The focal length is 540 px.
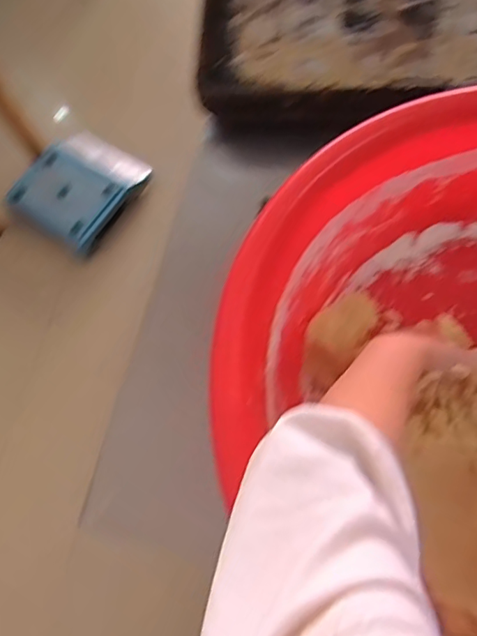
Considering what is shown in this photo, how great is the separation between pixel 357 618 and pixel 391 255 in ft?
1.85

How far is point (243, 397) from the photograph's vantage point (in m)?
0.53

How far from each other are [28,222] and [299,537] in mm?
1674

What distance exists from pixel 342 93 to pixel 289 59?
0.386ft

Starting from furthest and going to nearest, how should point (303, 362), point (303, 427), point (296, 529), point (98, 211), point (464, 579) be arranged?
point (98, 211), point (303, 362), point (464, 579), point (303, 427), point (296, 529)

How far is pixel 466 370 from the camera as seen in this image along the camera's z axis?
52.8 centimetres

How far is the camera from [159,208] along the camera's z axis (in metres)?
1.77

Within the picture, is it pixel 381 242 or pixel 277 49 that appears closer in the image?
pixel 381 242

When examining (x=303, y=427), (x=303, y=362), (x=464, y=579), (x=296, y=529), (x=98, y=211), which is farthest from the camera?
(x=98, y=211)

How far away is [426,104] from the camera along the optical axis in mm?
569

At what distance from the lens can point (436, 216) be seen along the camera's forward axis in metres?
0.70

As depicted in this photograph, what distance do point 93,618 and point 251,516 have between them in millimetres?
2452

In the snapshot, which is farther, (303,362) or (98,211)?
(98,211)

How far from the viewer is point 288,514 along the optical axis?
11.34 inches

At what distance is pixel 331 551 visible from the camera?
0.25 metres

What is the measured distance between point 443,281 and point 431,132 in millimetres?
209

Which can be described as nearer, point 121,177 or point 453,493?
point 453,493

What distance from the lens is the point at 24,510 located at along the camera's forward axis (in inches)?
93.78

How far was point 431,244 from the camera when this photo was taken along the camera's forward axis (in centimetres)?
72.6

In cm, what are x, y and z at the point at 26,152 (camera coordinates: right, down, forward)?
(-69.6, -54.5, 172.9)

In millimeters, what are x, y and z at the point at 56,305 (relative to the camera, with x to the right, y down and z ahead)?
(-649, -50, 1956)

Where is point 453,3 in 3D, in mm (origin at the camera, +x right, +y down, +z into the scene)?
(349, -509, 804)

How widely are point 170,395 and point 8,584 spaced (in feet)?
6.47
